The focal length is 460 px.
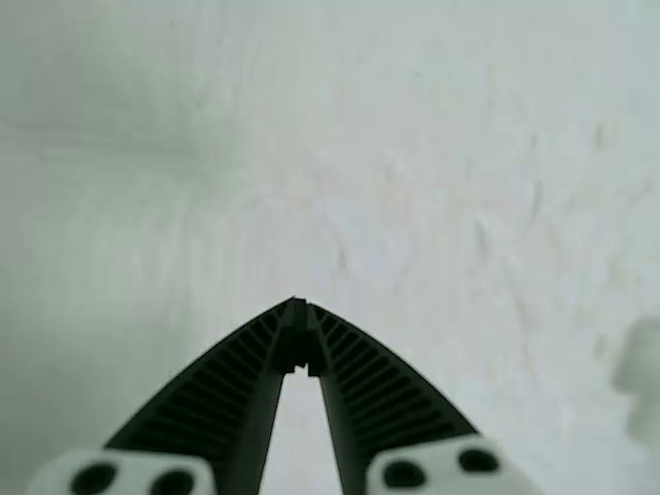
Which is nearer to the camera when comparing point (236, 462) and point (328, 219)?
point (236, 462)

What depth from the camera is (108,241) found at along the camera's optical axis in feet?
0.60

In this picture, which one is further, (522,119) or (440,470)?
(522,119)

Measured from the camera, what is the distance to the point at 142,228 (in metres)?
0.18

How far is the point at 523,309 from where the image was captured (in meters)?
0.19

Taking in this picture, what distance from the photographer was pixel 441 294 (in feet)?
0.61

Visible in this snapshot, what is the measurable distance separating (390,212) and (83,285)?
12.6 cm

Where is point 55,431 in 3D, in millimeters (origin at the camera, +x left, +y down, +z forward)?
(119, 80, 202)

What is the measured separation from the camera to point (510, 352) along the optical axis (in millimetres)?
191

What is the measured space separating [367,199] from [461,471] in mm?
118

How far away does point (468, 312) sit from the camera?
0.618 feet

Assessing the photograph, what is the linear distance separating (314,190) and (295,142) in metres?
0.02

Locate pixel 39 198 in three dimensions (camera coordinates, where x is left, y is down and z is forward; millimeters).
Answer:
(112, -19, 181)

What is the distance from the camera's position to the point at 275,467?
205mm

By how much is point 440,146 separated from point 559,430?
13.1 centimetres

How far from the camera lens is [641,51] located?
16.7 centimetres

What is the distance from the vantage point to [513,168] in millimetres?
176

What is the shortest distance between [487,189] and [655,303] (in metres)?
0.08

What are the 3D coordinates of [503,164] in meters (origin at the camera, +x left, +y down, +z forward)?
(-0.066, -0.031, 0.176)

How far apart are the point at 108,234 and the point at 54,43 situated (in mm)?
72
